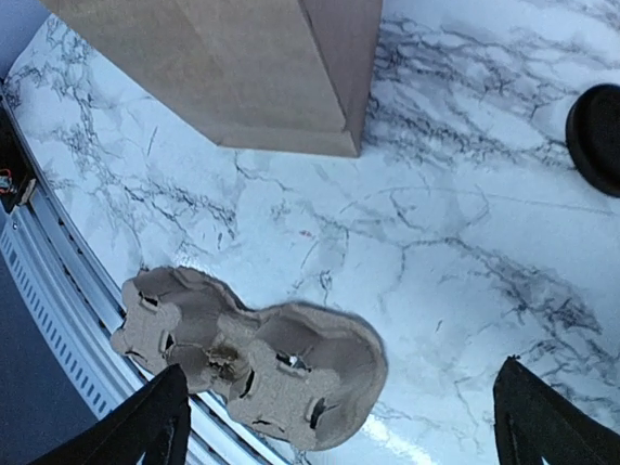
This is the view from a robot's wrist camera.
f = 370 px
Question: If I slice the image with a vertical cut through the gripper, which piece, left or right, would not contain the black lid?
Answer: left

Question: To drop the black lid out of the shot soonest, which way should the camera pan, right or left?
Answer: left

